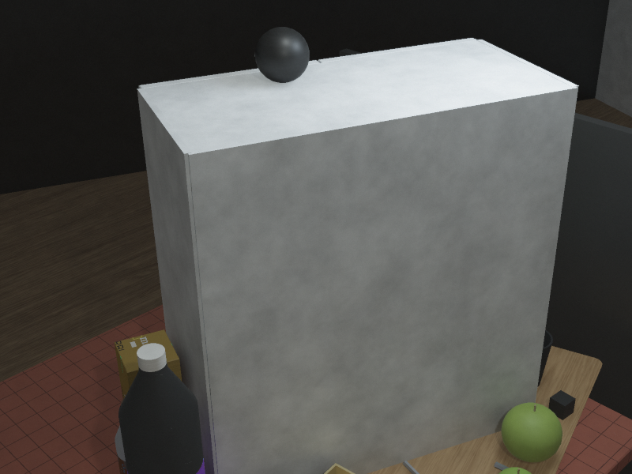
How far is the cube at <562, 404> from where the picture was taken (cm)? Leave out the unit.
=> 128.6
Give me the range from the camera to the bottle at <159, 419>. Give it in cm. Leave out the unit.
=> 93.9
How far is the point at <500, 408> from where the picture was taken (cm)? Leave out the unit.
=> 125.4
